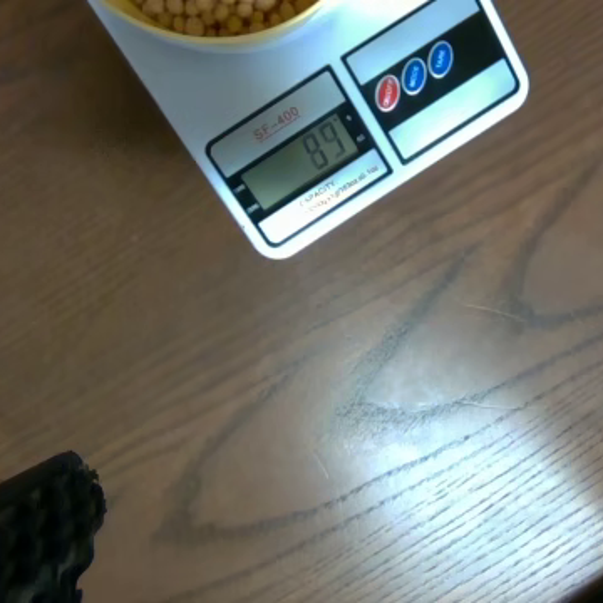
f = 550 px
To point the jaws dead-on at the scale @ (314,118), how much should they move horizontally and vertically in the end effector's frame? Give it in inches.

Left: 0.8 in, up: 1.5 in.

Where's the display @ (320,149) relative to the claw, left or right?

Left.

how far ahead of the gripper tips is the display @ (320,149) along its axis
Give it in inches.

7.2 in.

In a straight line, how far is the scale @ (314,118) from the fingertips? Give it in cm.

19.0 cm.

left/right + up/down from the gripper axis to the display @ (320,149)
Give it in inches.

Left: 0.7 in, up: 1.0 in.

